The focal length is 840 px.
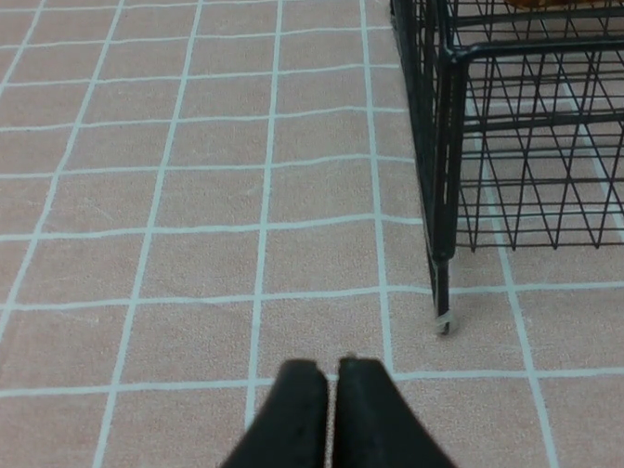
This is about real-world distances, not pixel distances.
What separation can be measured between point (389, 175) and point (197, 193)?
0.321ft

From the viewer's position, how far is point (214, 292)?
374 millimetres

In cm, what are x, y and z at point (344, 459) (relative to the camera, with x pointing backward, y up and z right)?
(-9.6, -2.6, 0.4)

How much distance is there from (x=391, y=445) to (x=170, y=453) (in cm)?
24.3

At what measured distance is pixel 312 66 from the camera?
49.9 centimetres

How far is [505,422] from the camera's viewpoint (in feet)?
1.022

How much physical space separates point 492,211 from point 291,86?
6.06 inches

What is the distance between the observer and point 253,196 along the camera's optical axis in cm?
41.9

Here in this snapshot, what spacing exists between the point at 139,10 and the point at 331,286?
11.12 inches

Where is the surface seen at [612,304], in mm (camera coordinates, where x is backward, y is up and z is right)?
(-348, -29, 124)

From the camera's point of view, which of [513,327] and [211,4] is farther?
[211,4]

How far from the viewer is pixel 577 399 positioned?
317 millimetres

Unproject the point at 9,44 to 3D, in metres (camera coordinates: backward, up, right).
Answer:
(-0.538, 0.122, -0.194)

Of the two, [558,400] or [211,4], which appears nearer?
[558,400]

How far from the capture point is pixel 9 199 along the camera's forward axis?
0.428 metres

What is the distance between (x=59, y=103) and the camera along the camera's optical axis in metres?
0.487

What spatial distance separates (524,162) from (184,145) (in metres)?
0.179

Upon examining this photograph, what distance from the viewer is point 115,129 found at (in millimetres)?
467

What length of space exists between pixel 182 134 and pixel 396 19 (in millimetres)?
146

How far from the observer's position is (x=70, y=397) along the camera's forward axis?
338 mm
